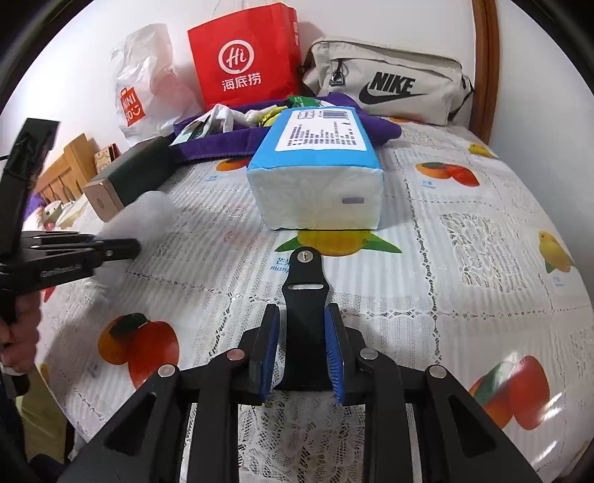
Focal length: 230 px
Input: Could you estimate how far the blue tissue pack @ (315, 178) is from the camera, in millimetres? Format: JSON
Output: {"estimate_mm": 138}
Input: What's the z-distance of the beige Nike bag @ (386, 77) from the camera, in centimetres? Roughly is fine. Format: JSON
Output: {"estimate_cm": 32}
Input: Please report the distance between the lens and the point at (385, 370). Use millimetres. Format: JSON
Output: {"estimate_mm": 65}
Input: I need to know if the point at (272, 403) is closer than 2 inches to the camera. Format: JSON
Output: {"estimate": false}
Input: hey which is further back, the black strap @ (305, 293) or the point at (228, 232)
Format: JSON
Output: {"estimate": "point at (228, 232)"}
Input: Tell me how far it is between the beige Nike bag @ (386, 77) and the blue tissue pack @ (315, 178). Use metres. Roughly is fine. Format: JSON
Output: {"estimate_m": 0.38}
